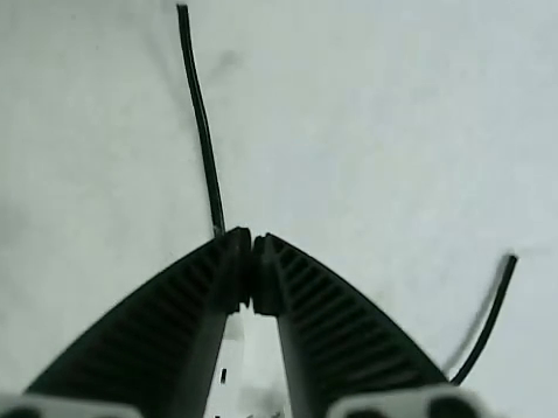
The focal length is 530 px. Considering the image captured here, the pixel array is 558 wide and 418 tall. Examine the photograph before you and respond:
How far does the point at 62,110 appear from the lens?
0.749ft

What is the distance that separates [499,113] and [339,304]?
19.8 centimetres

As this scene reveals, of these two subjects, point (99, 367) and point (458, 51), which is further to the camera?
point (458, 51)

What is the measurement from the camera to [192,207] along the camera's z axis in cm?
24.6

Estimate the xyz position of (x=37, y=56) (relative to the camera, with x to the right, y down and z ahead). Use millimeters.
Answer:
(-104, -65, 223)

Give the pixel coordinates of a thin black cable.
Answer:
[199,123]

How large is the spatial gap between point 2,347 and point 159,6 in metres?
0.169

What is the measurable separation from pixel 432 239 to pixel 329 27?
0.116 meters

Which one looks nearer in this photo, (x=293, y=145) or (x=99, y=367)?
(x=99, y=367)

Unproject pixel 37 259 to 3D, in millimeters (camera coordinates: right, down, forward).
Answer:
(-108, 23, 238)

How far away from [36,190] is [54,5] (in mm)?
81

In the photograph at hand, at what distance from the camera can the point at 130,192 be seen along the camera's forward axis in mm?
240

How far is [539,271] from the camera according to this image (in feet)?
0.933

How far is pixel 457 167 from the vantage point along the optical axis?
0.265m

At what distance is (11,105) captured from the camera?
0.224 m

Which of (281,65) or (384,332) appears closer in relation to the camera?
(384,332)

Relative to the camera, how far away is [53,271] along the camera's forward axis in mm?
240

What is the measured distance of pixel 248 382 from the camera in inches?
10.42
